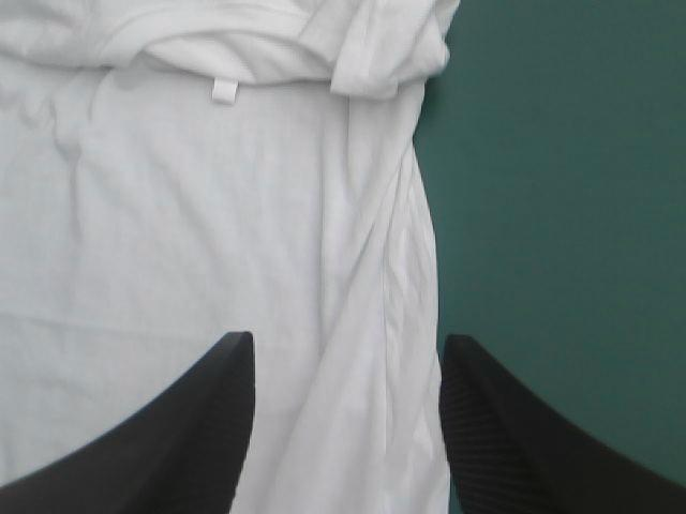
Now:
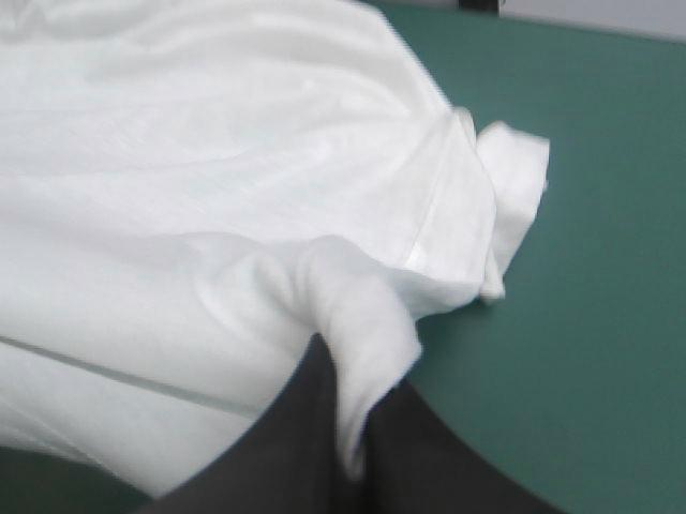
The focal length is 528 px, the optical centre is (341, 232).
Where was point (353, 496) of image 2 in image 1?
on the gripper
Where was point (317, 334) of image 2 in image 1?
moved
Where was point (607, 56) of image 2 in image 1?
out of view
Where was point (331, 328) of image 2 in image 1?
moved
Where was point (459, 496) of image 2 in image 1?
on the gripper
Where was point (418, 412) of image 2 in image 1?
on the gripper
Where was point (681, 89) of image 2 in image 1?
out of view
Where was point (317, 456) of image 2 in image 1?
on the gripper
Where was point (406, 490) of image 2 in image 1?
on the gripper
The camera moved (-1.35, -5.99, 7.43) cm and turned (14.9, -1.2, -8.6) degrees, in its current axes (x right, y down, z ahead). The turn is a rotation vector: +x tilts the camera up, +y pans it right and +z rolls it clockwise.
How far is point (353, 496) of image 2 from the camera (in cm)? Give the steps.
In image 1: it moves with the camera, so can't triangulate
Depth ~ 9.5 cm
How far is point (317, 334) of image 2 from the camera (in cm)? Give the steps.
In image 1: it moved, so can't triangulate
Depth ~ 11.7 cm
